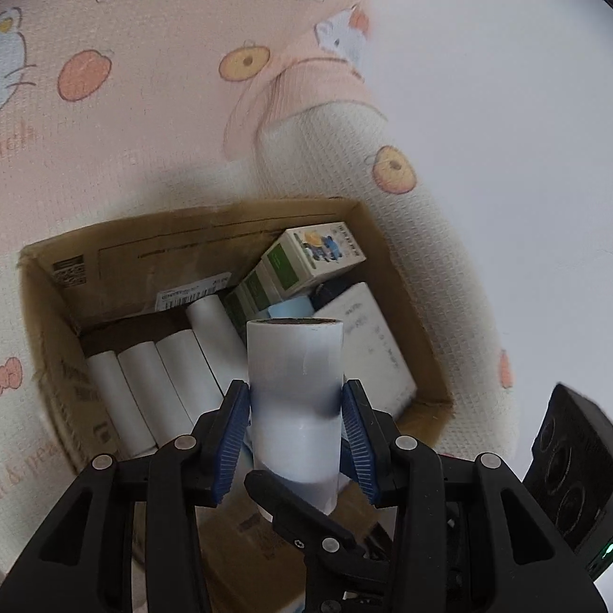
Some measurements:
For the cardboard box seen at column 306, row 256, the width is 2.0 inches.
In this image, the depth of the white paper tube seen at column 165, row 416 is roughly 9.4 inches.
